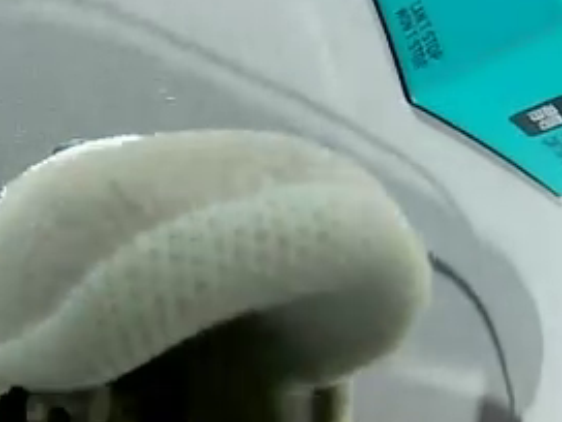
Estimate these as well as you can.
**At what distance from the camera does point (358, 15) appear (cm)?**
29.0

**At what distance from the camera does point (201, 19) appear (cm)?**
19.9

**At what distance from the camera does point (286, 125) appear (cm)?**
21.0

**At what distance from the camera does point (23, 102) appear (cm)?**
13.6

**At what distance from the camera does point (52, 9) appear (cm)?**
15.4

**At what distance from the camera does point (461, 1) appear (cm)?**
25.0

